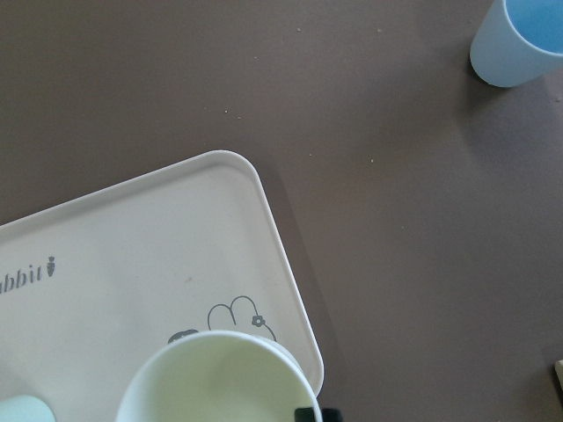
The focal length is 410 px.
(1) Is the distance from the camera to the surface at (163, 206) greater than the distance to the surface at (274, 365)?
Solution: Yes.
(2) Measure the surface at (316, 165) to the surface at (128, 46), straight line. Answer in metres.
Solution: 0.200
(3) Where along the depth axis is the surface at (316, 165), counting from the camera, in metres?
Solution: 0.344
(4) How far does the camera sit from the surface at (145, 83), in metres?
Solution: 0.359
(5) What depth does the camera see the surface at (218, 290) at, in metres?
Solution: 0.339
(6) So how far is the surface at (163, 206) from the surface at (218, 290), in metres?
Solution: 0.086
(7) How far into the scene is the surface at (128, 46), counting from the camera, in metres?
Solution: 0.363
